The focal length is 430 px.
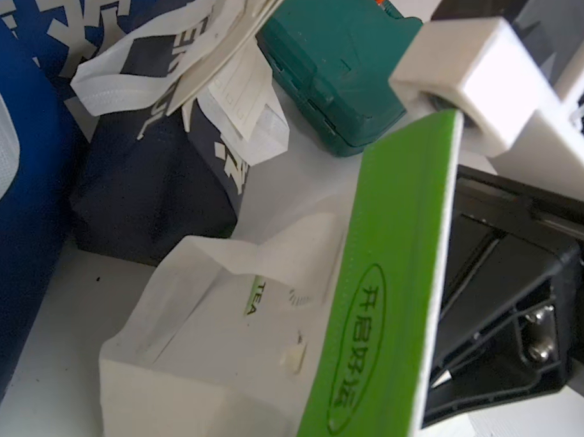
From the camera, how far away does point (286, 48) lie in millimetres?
411

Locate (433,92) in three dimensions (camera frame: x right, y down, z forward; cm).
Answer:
(3.8, -3.2, 11.3)

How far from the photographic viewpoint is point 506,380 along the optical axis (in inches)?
6.45

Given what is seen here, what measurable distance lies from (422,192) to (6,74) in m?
0.21

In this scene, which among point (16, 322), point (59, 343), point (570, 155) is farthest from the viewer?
point (59, 343)

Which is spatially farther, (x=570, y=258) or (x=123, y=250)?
(x=123, y=250)

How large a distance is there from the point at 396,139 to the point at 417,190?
0.86 inches

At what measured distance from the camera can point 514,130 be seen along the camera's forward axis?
112mm

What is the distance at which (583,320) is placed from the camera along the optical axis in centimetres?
15.4

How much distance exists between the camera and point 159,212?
0.27 metres

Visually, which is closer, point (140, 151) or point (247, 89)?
point (140, 151)

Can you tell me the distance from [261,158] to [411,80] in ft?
0.51

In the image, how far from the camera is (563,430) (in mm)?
401

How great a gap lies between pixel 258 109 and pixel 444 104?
5.96 inches

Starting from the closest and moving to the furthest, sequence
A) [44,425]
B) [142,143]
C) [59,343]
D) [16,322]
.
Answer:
[142,143], [16,322], [44,425], [59,343]

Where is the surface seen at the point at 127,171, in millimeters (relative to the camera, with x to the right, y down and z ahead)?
(-88, -24, 237)

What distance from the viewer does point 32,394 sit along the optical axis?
0.916 feet

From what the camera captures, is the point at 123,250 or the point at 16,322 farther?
the point at 123,250

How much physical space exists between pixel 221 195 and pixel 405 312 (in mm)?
169

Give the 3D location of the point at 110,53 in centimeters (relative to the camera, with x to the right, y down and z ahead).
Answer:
(-10.1, -8.8, 25.0)

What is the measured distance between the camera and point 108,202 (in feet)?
0.86

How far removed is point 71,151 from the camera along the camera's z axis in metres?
0.27

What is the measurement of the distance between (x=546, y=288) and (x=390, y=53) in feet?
1.17
